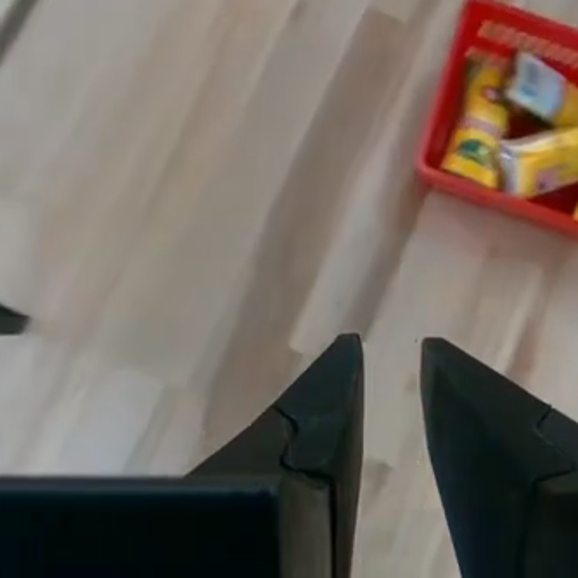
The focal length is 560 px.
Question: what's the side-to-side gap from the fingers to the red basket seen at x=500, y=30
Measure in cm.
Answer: I'd say 8.6 centimeters to the right.

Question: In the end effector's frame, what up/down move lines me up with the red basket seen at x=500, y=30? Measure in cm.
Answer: Move the gripper 7.7 centimeters up.

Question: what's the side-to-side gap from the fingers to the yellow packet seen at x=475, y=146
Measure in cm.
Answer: I'd say 6.8 centimeters to the right.

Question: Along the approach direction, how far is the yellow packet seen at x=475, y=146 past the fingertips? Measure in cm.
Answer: Approximately 23.1 centimeters.

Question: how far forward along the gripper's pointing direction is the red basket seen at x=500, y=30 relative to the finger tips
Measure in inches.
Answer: Something like 10.4 inches.

